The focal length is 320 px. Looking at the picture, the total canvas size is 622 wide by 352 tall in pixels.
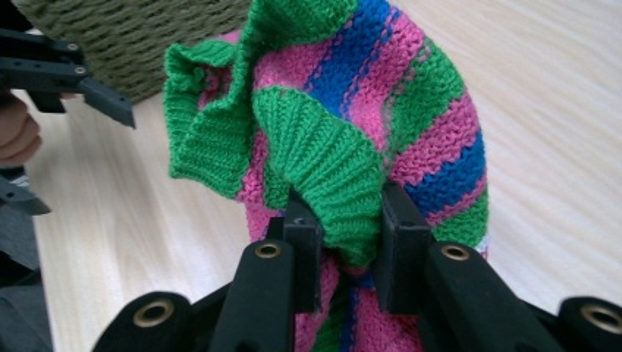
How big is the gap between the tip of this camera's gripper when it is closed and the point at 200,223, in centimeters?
18.8

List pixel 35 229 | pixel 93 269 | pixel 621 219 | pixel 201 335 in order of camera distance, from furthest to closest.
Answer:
1. pixel 35 229
2. pixel 93 269
3. pixel 621 219
4. pixel 201 335

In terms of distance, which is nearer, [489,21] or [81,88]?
[81,88]

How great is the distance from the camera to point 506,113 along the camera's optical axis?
0.900 ft

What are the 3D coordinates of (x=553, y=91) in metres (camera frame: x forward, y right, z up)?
(0.278, 0.214, 0.074)

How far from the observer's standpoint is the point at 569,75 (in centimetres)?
28.4

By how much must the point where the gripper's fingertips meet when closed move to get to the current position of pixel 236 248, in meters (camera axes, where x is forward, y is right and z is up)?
(0.139, -0.067, -0.051)

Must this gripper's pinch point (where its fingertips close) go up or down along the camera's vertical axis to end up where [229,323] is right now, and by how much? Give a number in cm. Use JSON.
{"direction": "down", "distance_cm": 1.6}

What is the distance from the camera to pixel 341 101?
9.0 centimetres

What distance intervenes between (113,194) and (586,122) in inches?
16.33

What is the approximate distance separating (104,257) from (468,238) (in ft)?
0.922

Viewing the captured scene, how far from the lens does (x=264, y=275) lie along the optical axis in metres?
0.061

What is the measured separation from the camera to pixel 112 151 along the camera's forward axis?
31.9 centimetres

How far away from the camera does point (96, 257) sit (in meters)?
0.266

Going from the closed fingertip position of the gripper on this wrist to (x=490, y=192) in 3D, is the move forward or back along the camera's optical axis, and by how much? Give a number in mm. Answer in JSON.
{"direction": "forward", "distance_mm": 131}

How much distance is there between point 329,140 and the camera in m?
0.081

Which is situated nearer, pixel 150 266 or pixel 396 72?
pixel 396 72

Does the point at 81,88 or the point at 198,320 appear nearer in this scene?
the point at 198,320

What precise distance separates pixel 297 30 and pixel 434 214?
0.066 metres

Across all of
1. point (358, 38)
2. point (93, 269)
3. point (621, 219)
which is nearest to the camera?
point (358, 38)

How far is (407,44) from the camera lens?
8.1 centimetres

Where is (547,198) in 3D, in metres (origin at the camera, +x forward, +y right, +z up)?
(0.235, 0.176, -0.017)

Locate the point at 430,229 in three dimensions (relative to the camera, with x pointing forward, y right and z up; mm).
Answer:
(72, 27, -12)

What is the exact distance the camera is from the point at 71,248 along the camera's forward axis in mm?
273

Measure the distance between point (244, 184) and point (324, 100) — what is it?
0.127ft

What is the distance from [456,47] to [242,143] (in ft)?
0.978

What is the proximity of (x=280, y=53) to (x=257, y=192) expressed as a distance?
0.044m
